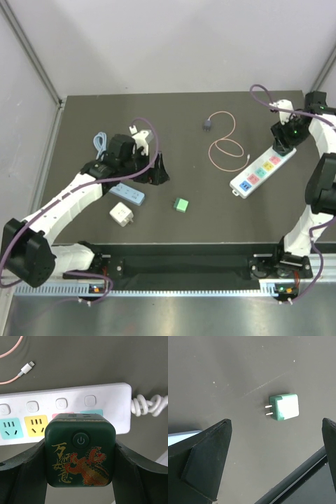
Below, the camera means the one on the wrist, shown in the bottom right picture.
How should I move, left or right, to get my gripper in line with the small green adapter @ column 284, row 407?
Right
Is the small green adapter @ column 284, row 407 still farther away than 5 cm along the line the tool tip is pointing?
Yes
